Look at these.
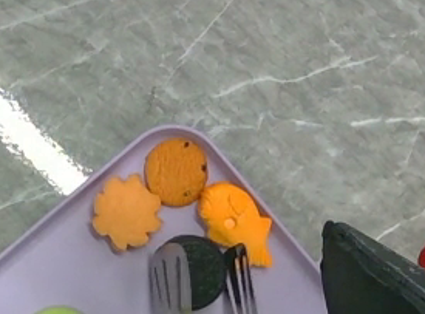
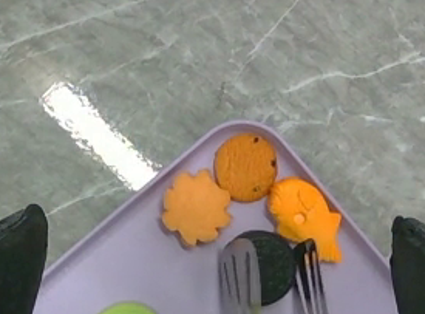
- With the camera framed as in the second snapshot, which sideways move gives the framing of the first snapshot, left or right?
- right
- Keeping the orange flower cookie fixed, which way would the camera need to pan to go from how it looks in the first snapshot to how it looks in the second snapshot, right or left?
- left
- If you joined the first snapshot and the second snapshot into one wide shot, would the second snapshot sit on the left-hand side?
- yes
